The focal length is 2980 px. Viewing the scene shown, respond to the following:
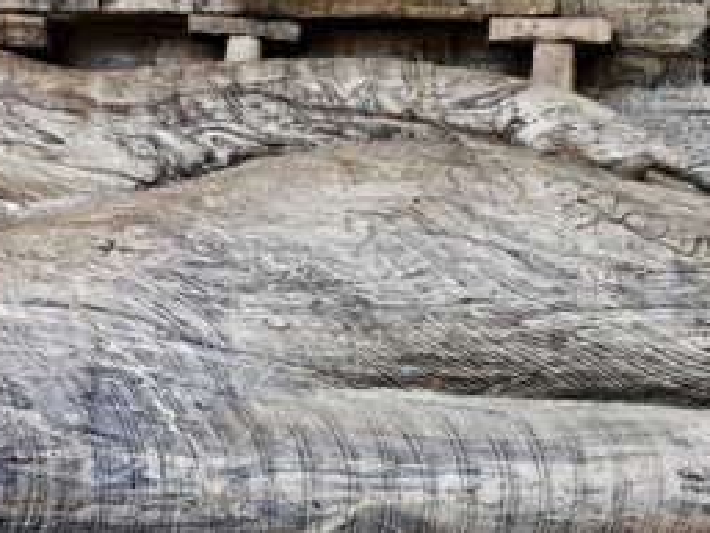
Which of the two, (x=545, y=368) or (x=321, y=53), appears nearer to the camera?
(x=545, y=368)

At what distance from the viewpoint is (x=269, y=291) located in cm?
638

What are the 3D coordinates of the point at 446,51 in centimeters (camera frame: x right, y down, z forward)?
(23, -54, 754)

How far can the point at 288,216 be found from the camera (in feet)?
21.2

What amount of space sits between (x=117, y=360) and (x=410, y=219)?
701mm

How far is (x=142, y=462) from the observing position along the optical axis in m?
6.18

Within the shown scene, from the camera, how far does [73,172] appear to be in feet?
22.3

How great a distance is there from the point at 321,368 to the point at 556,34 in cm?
145

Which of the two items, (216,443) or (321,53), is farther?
(321,53)

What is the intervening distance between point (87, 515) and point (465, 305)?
919mm

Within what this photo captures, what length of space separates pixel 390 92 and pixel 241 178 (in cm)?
43

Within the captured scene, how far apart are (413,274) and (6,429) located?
36.3 inches

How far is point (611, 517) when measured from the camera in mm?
6110

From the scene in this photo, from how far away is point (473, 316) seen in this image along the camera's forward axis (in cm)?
633

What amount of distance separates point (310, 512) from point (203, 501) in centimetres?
22

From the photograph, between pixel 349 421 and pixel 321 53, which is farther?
pixel 321 53

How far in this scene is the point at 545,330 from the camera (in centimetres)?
632

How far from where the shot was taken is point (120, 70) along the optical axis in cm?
737

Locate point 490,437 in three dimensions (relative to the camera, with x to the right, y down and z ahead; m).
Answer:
(0.28, 0.36, 6.18)

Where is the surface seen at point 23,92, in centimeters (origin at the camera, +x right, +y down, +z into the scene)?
(-77, -40, 689)

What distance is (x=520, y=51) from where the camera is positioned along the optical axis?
750cm
